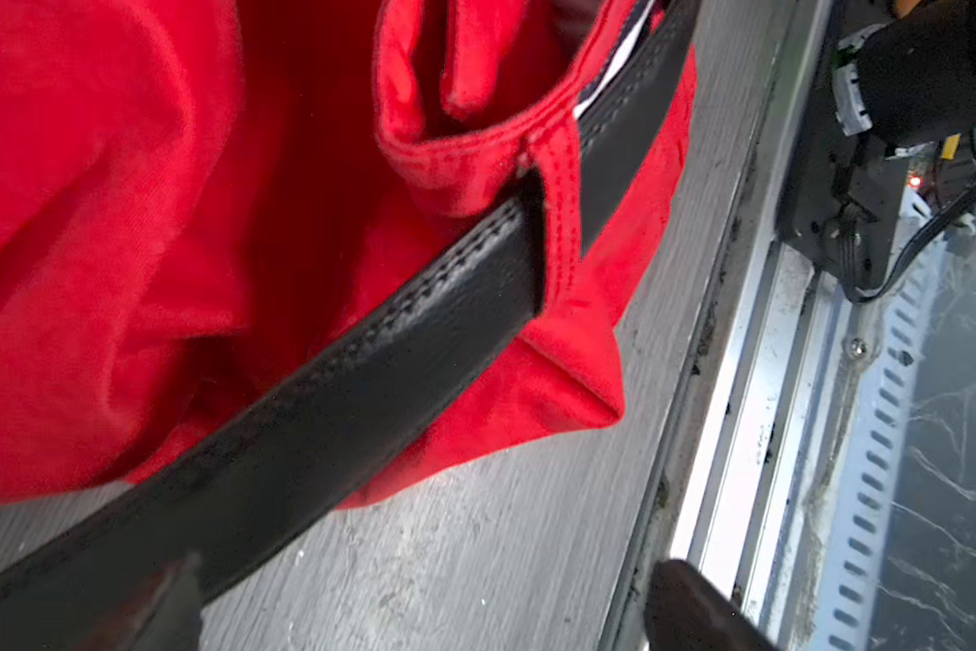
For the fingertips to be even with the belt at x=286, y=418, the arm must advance 0.019 m.
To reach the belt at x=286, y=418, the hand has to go left.
